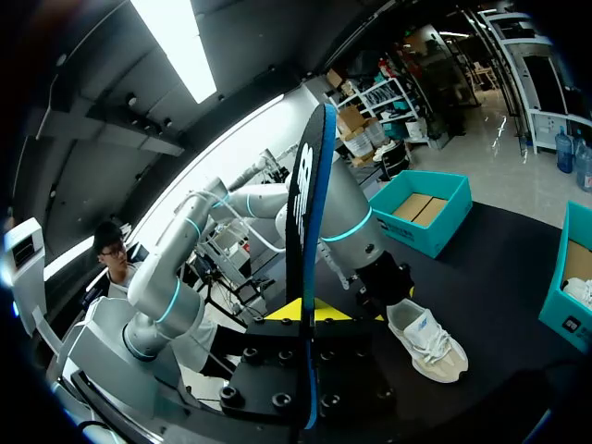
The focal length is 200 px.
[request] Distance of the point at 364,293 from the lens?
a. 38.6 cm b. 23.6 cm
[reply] a. 38.6 cm
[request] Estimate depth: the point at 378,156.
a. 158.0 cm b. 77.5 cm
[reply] a. 158.0 cm
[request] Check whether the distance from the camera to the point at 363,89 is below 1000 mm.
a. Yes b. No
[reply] b. No
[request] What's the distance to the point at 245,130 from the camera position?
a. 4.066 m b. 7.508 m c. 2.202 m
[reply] a. 4.066 m
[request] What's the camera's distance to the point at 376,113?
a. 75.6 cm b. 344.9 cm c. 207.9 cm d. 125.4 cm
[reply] b. 344.9 cm
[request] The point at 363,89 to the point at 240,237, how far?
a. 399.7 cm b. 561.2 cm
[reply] a. 399.7 cm
